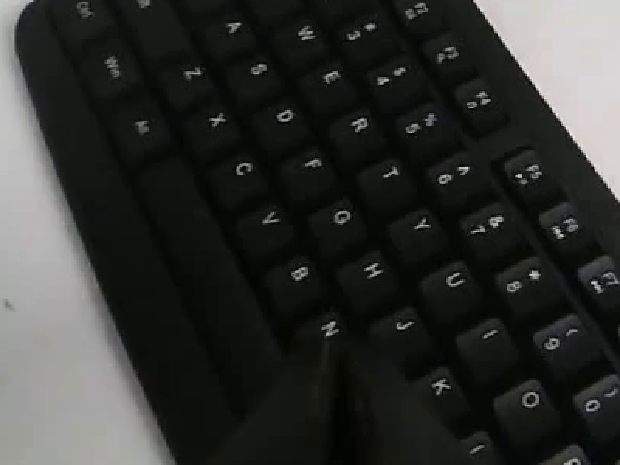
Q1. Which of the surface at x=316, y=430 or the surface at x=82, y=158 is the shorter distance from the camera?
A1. The surface at x=316, y=430

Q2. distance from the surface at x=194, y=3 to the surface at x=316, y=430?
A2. 195 mm

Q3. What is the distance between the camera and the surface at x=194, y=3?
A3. 251 mm

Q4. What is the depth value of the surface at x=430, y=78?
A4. 239 mm

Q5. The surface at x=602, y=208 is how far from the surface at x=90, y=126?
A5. 159 mm

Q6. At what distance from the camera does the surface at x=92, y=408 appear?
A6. 230 mm

